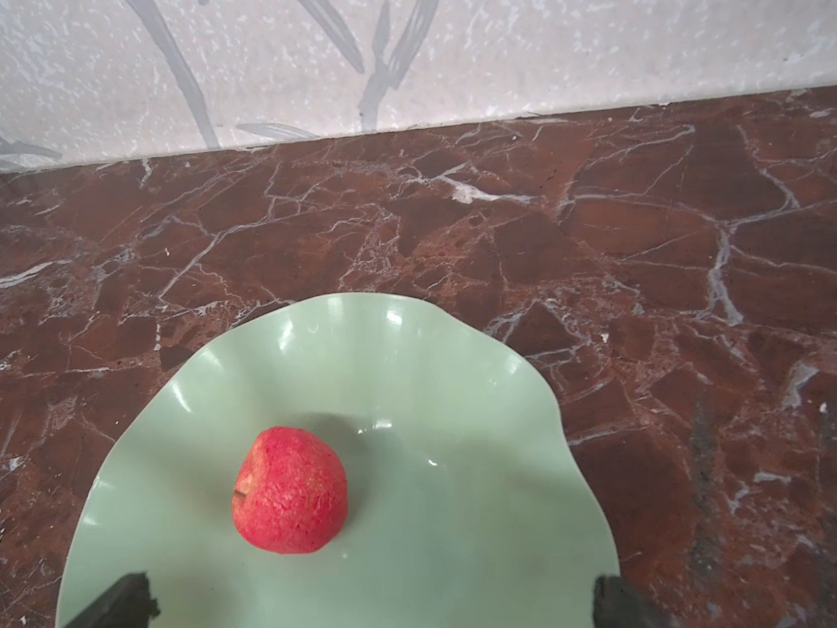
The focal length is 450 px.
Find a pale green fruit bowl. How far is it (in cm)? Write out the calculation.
Position in the image: (434, 601)
Opposite edges: (82, 514), (603, 514)
Apparent size = 603 - 82 = 521 px
True size ≈ 22.6 cm
Distance from the camera = focal length * true size / apparent size = 450 * 22.6 / 521 = 19.5 cm
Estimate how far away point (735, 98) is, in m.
0.369
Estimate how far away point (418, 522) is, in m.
0.229
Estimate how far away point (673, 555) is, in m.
0.204
